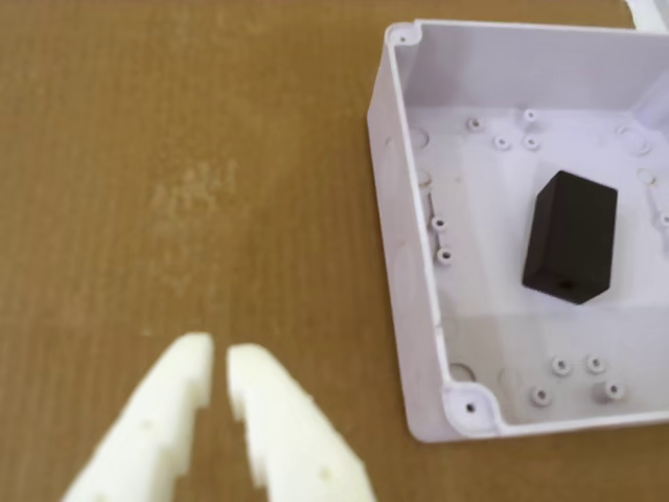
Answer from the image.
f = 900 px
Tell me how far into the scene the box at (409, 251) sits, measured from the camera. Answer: 0.236 m
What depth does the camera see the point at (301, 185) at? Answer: 0.272 m
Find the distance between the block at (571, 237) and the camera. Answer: 0.252 m
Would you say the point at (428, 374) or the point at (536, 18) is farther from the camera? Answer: the point at (536, 18)
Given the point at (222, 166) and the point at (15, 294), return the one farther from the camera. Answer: the point at (222, 166)
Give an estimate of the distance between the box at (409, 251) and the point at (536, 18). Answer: 0.142 m
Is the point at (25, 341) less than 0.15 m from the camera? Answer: no
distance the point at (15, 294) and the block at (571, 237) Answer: 0.151 m
